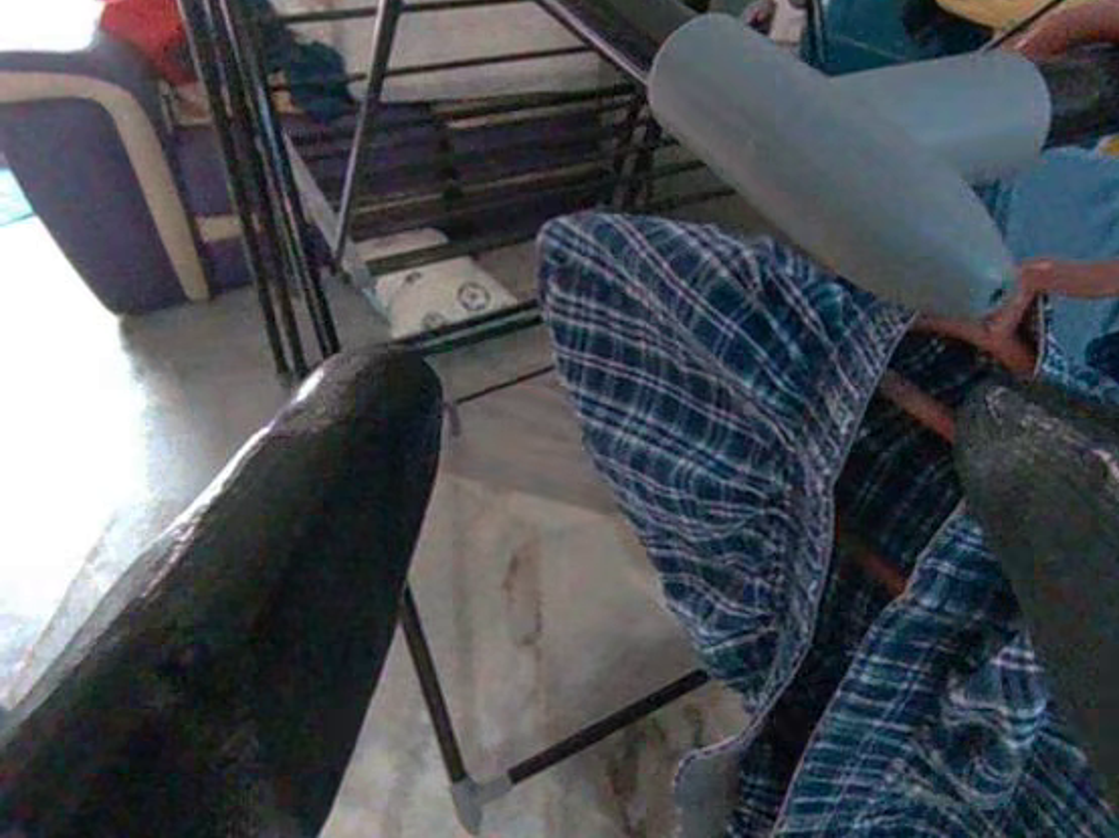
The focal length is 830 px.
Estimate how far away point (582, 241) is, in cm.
34.8
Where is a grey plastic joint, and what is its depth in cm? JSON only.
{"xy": [855, 190], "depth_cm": 11.5}
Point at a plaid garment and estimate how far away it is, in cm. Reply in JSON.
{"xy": [720, 364], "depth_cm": 28.6}
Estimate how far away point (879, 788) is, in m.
0.28
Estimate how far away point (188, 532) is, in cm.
6.3
